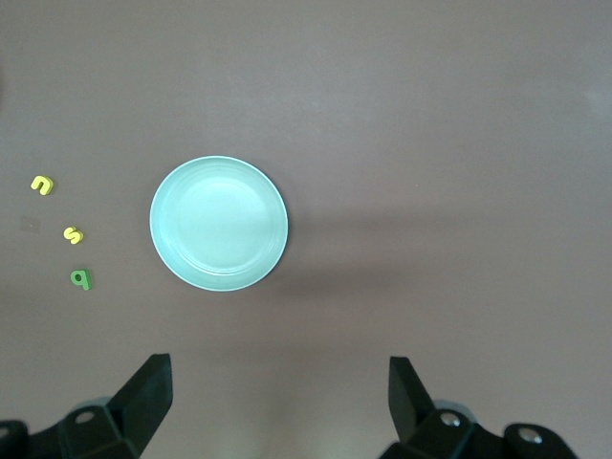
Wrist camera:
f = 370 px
How wide should I open the fingers to get around the blue plate? Use a full sentence.
The physical width of the blue plate comes out to 198 mm.

how far away is the blue plate from the camera in this shot
Use a full sentence.
The estimated depth of the blue plate from the camera is 553 mm.

